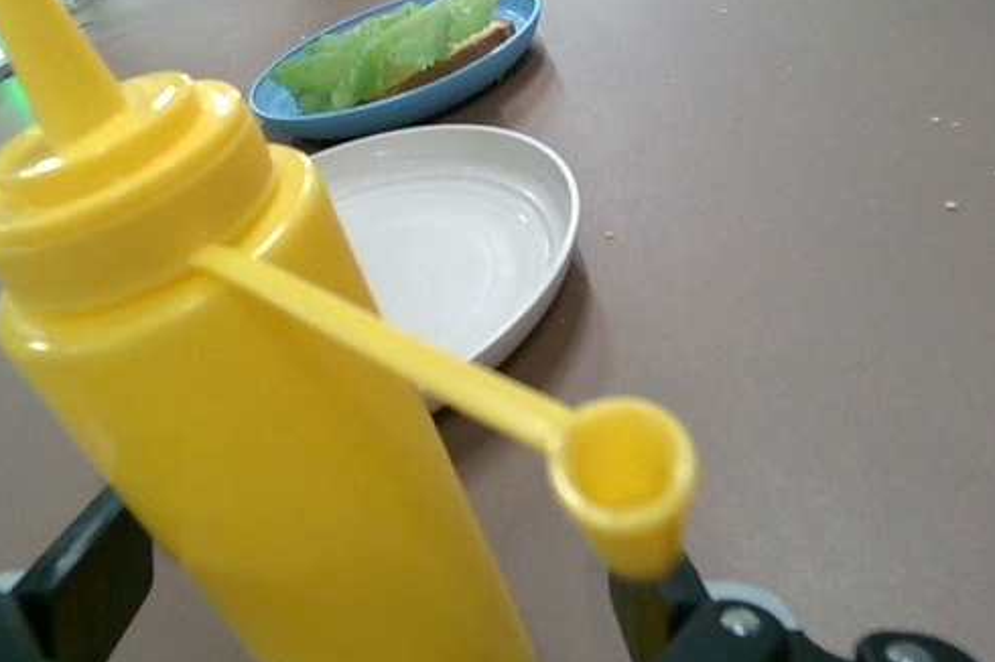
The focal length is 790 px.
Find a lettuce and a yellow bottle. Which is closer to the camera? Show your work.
Lettuce: pixel (346, 68), depth: about 47.4 cm
Yellow bottle: pixel (287, 470), depth: about 10.1 cm
Depths: 10.1 < 47.4
Closer to the camera: yellow bottle
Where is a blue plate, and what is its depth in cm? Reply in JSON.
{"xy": [283, 112], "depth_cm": 49.2}
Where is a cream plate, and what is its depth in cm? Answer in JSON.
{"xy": [459, 214], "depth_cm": 33.9}
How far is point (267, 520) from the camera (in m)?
0.10
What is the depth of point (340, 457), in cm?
10.5
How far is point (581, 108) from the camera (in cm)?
40.7
